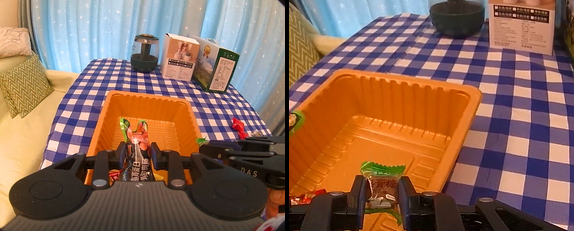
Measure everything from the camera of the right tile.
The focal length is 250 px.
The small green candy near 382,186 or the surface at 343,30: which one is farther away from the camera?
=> surface at 343,30
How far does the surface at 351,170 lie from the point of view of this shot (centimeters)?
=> 30.1
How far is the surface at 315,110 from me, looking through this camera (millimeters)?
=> 318
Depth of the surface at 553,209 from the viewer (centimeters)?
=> 23.8
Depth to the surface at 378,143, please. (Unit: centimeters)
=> 33.1
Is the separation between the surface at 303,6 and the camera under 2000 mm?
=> Yes
